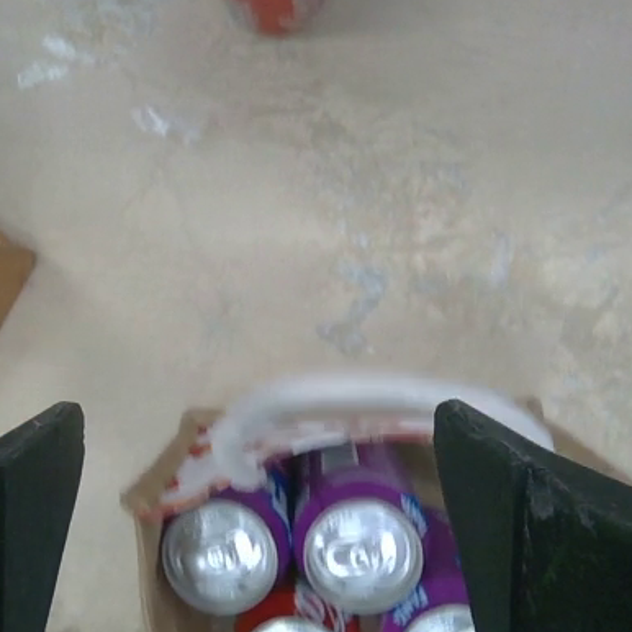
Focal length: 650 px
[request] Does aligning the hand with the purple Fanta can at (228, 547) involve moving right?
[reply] No
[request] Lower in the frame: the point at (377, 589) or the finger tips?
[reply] The point at (377, 589)
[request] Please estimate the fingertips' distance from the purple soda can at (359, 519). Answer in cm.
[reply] 16.2
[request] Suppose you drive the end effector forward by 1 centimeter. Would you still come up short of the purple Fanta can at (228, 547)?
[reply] Yes
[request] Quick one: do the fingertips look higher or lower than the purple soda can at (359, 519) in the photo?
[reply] Higher
